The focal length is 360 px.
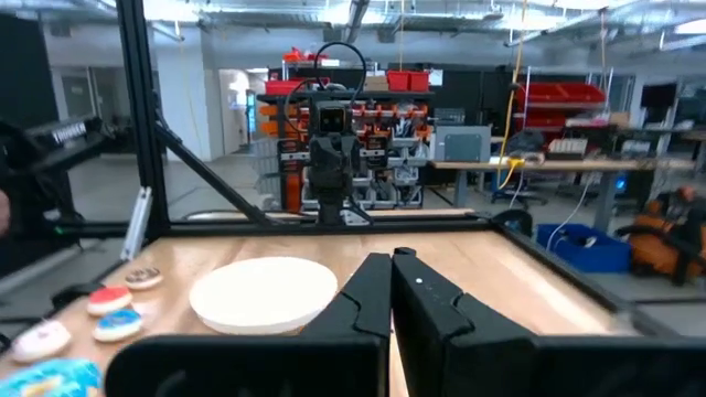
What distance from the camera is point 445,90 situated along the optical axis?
3.840 meters

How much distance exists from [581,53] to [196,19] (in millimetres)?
4934

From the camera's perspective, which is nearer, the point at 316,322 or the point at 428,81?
the point at 316,322

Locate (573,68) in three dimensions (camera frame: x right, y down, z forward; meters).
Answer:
(2.848, -1.706, 4.597)

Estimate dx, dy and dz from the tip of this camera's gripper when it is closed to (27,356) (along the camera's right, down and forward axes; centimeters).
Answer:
(-34.3, 14.1, 25.1)

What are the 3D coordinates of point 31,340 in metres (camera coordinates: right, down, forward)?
(-0.340, 0.148, 0.374)

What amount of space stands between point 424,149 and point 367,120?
0.412m

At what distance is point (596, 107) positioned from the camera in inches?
145.60

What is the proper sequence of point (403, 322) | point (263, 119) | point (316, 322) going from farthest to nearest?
1. point (263, 119)
2. point (403, 322)
3. point (316, 322)

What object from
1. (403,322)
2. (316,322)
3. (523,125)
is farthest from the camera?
(523,125)

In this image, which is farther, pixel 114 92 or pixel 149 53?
pixel 114 92

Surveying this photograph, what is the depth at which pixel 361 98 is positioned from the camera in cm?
220.7

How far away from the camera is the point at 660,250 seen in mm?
2289

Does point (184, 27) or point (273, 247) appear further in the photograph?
point (184, 27)

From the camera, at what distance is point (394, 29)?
453.1cm

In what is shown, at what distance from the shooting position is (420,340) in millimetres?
71

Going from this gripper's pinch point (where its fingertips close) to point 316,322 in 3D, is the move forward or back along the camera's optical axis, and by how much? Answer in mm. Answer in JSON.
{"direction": "back", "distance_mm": 46}

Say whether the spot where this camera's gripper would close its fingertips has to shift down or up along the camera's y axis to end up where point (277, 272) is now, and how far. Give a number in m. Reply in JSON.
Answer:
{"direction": "down", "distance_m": 0.091}

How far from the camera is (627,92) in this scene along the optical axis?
453.7 cm

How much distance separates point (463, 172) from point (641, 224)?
4.073ft

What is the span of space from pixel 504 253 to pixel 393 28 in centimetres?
451.1

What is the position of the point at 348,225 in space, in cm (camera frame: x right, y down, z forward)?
(-1.2, 5.3, 75.6)

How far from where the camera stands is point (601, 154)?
2.722 m

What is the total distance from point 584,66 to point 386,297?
574.5 cm

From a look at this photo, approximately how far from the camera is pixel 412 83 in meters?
2.211

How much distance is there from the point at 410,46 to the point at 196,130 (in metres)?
2.966

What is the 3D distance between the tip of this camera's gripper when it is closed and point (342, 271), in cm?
47.6
